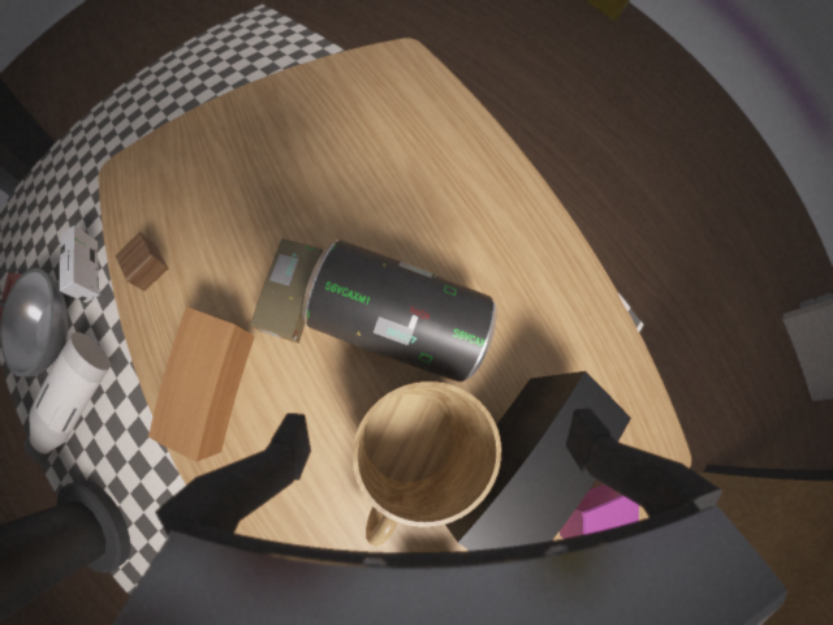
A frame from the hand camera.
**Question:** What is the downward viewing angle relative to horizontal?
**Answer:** Around 74 deg

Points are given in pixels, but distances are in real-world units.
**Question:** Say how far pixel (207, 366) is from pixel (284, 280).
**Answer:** Around 3.2 inches

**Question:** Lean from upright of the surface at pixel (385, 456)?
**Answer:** Around 90 deg

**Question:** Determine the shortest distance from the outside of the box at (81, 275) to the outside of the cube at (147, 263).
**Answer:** Around 1.8 inches

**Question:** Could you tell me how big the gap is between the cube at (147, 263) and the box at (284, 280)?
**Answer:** Around 4.2 inches

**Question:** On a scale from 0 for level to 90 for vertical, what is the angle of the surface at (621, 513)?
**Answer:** Around 0 deg

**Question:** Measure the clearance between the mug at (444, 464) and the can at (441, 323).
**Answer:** Around 0.5 inches

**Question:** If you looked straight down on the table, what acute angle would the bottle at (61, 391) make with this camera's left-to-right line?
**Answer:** Around 51 deg

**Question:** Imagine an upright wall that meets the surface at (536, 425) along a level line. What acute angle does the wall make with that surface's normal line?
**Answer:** Around 90 deg

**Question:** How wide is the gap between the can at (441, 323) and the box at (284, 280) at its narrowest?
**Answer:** Around 0.2 inches

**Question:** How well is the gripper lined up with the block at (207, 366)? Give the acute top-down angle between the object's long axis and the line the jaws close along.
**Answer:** Around 75 deg

